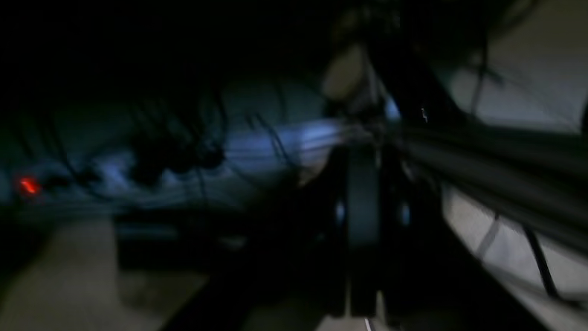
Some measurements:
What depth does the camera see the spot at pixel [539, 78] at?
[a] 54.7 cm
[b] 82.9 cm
a
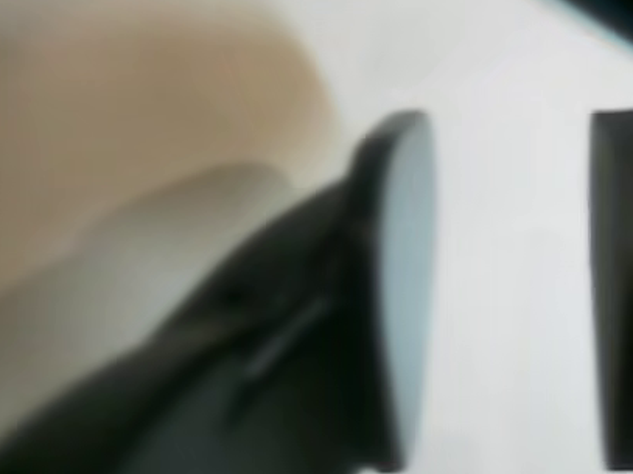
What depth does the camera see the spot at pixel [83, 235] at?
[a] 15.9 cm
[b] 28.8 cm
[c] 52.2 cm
a
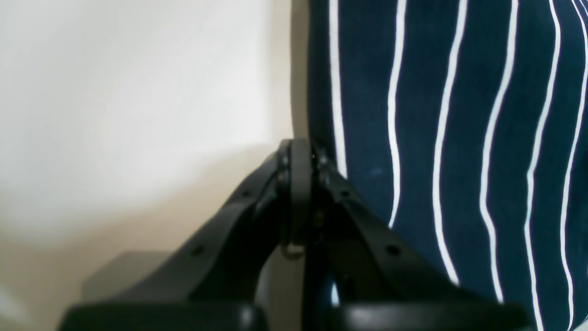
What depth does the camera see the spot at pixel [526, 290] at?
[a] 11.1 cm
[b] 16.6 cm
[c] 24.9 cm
b
